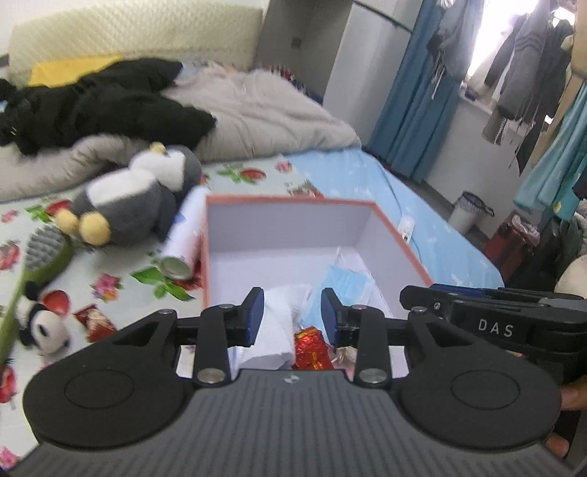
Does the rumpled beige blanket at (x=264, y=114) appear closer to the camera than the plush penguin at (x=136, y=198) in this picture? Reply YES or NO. NO.
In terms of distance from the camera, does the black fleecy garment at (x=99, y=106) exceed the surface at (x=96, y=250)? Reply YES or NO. YES.
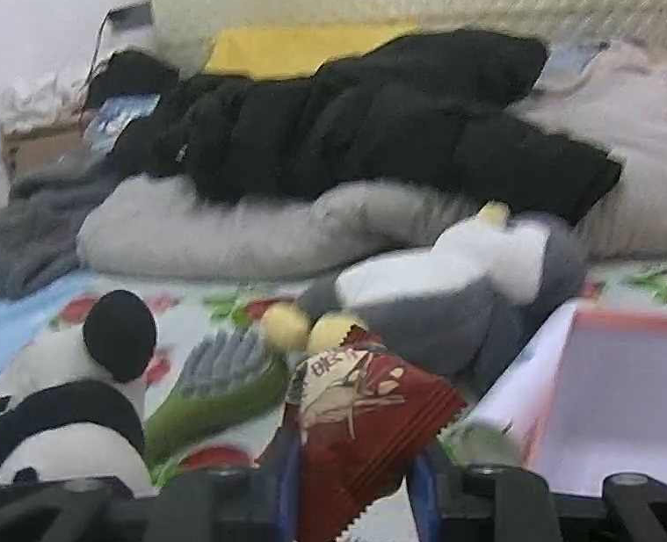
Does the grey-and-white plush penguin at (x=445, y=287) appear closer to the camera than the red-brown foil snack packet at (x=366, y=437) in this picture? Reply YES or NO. NO.
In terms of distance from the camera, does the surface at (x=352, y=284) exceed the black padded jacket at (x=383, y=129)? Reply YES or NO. NO.
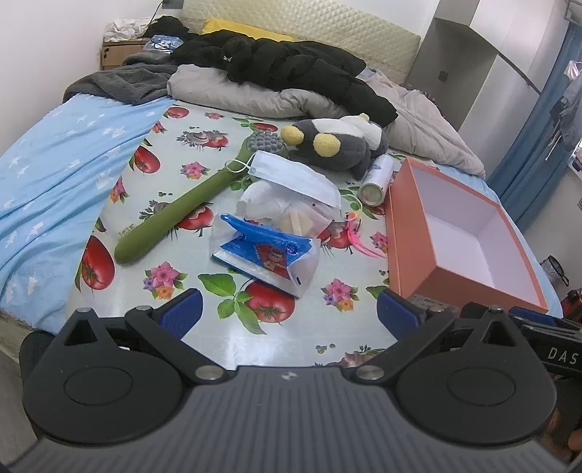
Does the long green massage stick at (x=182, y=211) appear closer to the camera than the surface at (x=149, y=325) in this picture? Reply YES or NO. NO.
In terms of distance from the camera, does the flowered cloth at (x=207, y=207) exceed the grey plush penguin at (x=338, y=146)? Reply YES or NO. NO.
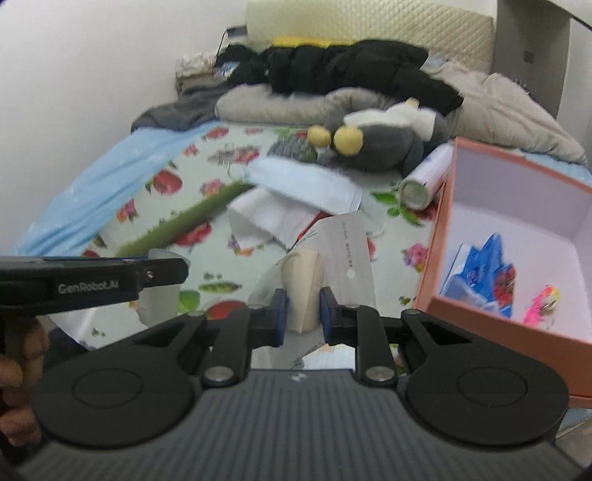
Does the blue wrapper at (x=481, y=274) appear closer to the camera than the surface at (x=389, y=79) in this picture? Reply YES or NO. YES.
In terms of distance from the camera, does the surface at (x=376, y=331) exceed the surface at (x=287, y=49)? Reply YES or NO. NO.
